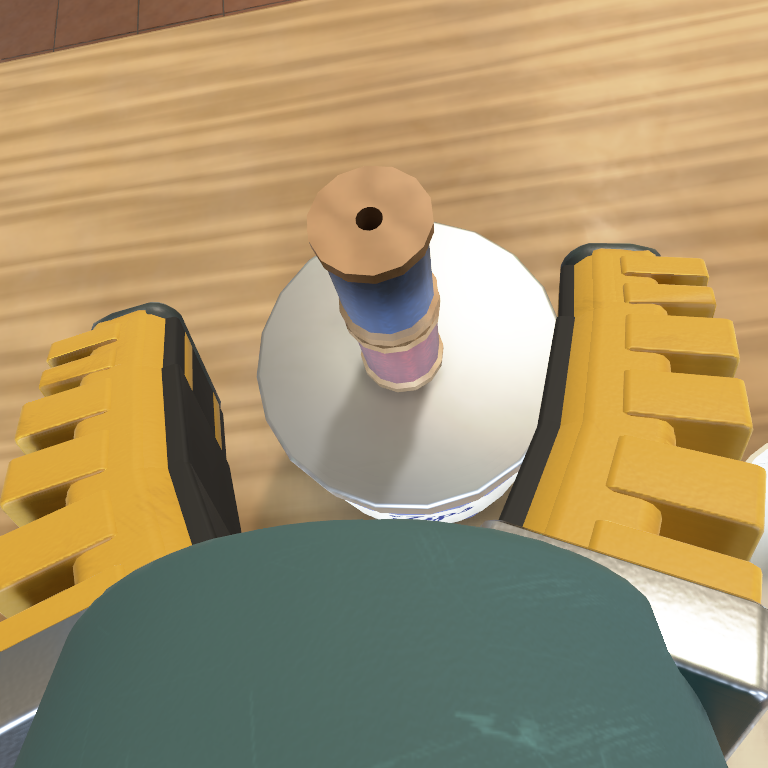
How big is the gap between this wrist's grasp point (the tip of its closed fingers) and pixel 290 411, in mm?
110

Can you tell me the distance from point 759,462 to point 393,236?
0.529ft

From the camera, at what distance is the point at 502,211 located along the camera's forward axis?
1.121 ft

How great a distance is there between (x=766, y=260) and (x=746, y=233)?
1.9cm

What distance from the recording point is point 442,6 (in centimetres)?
40.1

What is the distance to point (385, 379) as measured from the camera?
0.21 meters

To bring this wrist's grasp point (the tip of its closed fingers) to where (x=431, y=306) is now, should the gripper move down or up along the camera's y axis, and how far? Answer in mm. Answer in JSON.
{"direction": "up", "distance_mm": 19}

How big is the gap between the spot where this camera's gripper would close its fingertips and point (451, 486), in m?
0.10

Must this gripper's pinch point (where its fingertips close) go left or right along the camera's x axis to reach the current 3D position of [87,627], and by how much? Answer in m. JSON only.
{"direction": "left", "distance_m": 0.024}

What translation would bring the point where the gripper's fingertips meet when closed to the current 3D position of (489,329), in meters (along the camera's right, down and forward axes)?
(0.043, -0.016, 0.104)

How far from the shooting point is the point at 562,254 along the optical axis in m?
0.33

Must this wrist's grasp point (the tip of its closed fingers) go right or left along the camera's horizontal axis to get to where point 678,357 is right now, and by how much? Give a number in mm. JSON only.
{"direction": "right", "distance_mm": 44}

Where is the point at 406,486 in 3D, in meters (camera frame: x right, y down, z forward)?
(0.008, 0.037, 0.206)

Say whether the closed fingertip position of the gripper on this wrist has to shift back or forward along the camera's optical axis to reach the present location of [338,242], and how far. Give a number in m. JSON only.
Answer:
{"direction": "forward", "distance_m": 0.021}

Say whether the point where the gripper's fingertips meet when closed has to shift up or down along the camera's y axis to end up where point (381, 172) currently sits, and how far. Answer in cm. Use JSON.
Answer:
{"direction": "up", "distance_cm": 4.9}

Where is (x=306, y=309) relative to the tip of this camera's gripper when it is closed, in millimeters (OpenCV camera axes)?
(-30, -25, 116)

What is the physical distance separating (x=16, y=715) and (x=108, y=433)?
0.04 m

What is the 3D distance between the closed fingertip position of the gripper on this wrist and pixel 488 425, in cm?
10.2

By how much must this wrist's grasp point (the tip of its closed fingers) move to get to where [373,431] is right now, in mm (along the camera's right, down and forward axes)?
(-2, 23, 96)

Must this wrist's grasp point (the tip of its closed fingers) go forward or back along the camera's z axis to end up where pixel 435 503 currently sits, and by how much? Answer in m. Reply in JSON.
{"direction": "forward", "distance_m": 0.085}
